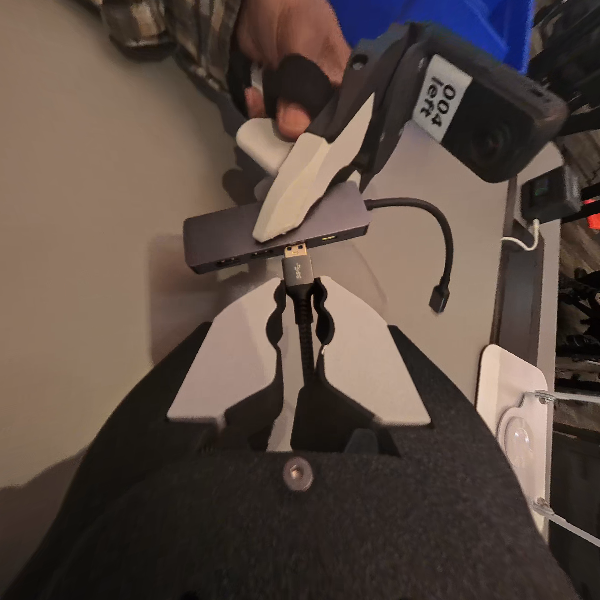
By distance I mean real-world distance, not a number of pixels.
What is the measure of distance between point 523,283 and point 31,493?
1.974ft

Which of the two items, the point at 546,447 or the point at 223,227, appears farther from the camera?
the point at 546,447

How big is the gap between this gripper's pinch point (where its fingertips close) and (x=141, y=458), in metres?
0.105

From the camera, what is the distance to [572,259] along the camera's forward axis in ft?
7.532

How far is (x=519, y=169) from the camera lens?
14.9 centimetres

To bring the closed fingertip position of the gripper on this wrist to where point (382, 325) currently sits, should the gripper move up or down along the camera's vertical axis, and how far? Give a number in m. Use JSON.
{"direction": "down", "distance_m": 0.019}

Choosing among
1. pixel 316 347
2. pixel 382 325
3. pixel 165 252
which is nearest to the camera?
pixel 382 325

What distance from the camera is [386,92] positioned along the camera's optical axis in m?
0.137

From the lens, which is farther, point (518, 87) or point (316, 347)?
point (316, 347)

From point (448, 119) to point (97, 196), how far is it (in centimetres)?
24.4

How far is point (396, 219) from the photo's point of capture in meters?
0.307

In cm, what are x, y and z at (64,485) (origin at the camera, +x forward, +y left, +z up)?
(15.2, 14.2, -11.2)

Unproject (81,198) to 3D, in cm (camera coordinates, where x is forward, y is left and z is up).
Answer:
(17.5, 15.2, 7.1)

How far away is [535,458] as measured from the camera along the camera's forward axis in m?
0.349

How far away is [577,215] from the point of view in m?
1.804

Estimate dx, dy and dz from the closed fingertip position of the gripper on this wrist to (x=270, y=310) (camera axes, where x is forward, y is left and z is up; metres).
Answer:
(-0.044, 0.012, -0.014)

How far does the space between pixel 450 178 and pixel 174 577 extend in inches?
18.15

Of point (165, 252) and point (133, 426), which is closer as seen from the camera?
point (133, 426)

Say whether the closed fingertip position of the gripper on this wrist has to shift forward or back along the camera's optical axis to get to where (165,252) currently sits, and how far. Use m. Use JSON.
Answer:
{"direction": "forward", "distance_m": 0.050}

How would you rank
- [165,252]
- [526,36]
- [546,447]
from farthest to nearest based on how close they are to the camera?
[546,447] → [526,36] → [165,252]

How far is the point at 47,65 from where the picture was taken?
0.177m

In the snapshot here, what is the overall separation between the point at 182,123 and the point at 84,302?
0.163 m

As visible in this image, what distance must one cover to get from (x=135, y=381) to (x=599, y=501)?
1.231 m

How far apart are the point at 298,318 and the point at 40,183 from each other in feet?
0.641

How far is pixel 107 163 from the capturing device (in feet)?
0.606

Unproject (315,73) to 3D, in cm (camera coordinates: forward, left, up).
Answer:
(12.0, -0.7, 10.8)

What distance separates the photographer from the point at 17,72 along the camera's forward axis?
0.170 m
